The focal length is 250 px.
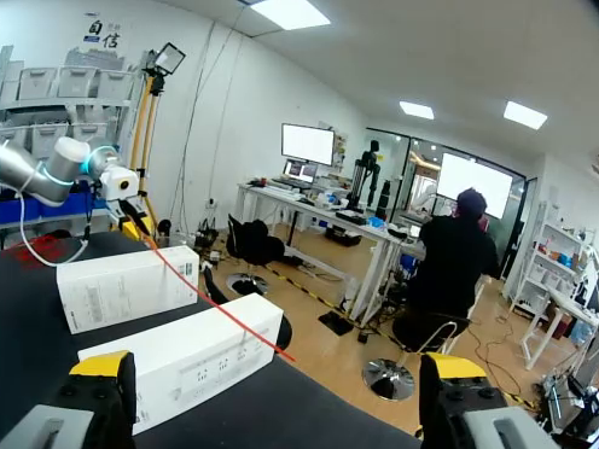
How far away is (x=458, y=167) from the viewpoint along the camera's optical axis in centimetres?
167.8

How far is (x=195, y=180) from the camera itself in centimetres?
271.8

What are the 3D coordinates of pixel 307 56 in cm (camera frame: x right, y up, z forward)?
(15.9, 236.8, 300.8)

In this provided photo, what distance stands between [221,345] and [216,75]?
2998 millimetres

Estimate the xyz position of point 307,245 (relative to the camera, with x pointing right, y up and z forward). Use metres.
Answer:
(0.111, -0.295, 3.569)

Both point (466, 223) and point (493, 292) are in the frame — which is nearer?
point (466, 223)

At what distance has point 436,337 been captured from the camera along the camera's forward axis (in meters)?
1.015

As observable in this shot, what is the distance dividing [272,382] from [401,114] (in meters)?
5.381

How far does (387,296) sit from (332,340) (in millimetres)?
905

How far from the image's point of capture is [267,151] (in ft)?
11.595

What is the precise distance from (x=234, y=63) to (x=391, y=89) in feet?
7.973

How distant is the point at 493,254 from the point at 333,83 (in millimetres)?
3930

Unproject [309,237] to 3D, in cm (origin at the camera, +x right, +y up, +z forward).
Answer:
(16.1, -19.7, 398.8)

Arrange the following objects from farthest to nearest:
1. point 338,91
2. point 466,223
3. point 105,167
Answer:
point 338,91 → point 466,223 → point 105,167

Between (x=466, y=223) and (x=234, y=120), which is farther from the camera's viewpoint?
(x=234, y=120)

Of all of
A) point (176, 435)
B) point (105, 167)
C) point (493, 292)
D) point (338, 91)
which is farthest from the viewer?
point (338, 91)

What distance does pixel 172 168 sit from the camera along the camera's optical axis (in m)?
2.417

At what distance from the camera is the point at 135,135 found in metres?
1.528

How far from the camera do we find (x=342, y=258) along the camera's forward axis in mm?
3389

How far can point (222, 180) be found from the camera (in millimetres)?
3052

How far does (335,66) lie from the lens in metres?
3.231

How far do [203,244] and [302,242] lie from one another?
59.81 inches

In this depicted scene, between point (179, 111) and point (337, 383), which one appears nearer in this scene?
point (337, 383)
